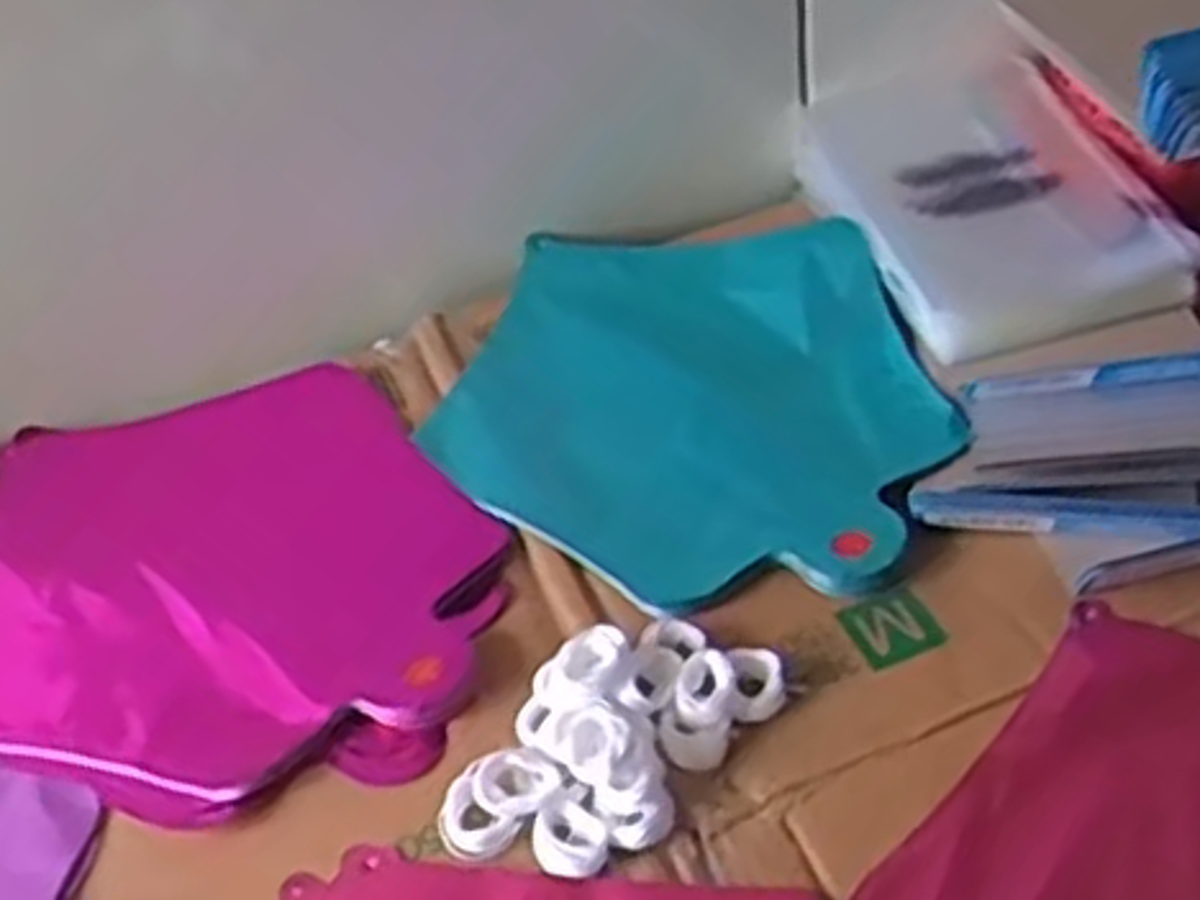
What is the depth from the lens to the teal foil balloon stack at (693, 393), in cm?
68.8
